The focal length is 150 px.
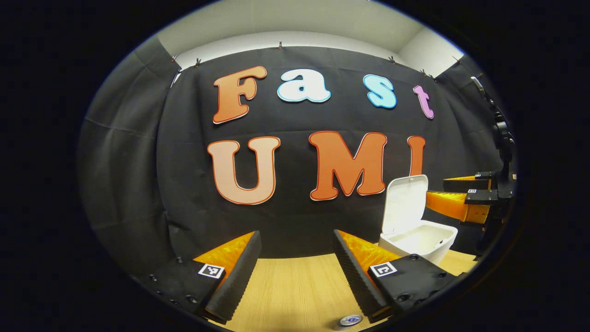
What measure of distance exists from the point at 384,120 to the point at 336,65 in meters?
0.37

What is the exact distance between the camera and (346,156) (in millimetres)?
553

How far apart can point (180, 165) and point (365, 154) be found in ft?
2.60

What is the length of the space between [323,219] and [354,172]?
261 millimetres

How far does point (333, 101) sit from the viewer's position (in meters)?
0.53

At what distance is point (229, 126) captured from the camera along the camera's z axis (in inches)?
21.01

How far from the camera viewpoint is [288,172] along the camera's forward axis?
0.56 m

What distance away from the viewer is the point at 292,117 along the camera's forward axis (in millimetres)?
531

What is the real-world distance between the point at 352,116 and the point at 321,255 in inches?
29.94

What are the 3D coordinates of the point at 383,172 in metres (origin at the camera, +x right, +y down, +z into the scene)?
(0.386, 0.015, 0.561)

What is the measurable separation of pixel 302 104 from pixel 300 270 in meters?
0.80

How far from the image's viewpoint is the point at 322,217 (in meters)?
0.59

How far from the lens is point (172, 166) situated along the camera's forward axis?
47.7 centimetres

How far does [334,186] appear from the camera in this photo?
1.876ft

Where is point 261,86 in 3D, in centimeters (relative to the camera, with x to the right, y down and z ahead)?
(-13.8, -39.2, 51.5)

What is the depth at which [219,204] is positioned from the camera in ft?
1.87

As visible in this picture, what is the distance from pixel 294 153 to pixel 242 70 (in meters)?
0.51

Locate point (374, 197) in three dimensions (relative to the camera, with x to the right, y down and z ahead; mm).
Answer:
(361, 143, 584)
